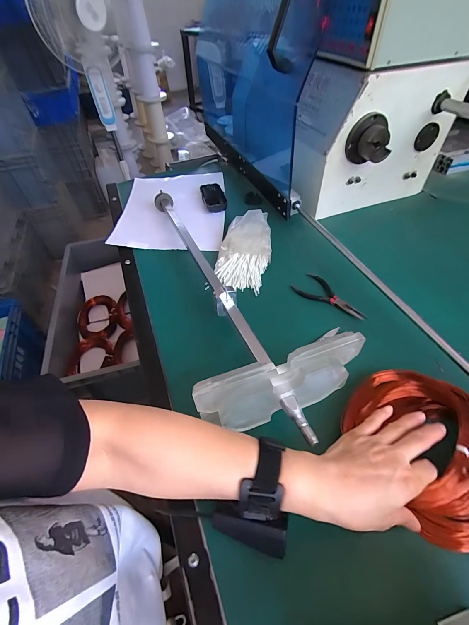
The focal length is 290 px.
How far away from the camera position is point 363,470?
0.855ft

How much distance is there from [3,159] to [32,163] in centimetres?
11.9

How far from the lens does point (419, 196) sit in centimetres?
75.3

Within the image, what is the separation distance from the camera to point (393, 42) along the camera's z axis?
0.487m

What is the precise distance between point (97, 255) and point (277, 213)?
793 millimetres

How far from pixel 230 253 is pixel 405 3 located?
472 millimetres

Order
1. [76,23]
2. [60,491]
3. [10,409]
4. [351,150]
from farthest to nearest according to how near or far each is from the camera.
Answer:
1. [76,23]
2. [351,150]
3. [60,491]
4. [10,409]

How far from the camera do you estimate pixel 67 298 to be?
3.537 feet

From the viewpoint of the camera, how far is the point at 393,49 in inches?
19.46

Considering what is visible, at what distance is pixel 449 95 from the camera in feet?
1.890

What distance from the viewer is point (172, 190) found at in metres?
0.845

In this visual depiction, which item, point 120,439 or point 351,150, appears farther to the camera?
point 351,150

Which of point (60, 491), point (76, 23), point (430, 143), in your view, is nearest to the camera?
point (60, 491)

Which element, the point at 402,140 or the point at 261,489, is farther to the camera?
the point at 402,140

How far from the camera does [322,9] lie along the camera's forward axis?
582 mm

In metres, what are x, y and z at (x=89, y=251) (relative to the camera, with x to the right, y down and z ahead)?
(-0.566, -0.239, 1.132)

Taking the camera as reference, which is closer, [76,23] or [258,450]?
[258,450]

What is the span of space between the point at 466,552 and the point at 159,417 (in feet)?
1.050

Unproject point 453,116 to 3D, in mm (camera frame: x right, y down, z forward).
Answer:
(466, -416, 615)

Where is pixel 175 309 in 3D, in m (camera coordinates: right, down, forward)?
(-0.121, -0.006, 0.592)

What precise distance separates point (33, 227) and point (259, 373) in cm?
197.2

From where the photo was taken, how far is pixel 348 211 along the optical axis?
0.704m

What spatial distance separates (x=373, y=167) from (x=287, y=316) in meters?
0.406
